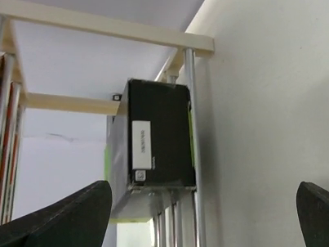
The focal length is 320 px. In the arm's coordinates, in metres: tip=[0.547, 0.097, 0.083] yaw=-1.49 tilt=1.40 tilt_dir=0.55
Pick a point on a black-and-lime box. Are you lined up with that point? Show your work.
Black-and-lime box: pixel (153, 147)
Spot straight below the gripper: (315, 187)
Gap right in the image ≈ -0.109 m
Gap up in the image ≈ 0.036 m
Image right, in the arm's axes = (cos(yaw), sin(yaw)) = (cos(-1.49), sin(-1.49)) = (0.081, -0.997)
Image up, in the arm's axes = (-sin(yaw), cos(yaw)) = (0.997, 0.081)
Move = gap right × image right + gap up × image up = -0.109 × (0.081, -0.997) + 0.036 × (0.997, 0.081) = (0.027, 0.112) m
New position = tip + move = (0.547, 0.097) + (0.027, 0.112) = (0.574, 0.209) m
Distance to move = √(0.027² + 0.112²) = 0.115 m
Lined up (within 0.02 m)? 0.115 ≥ 0.02, so no
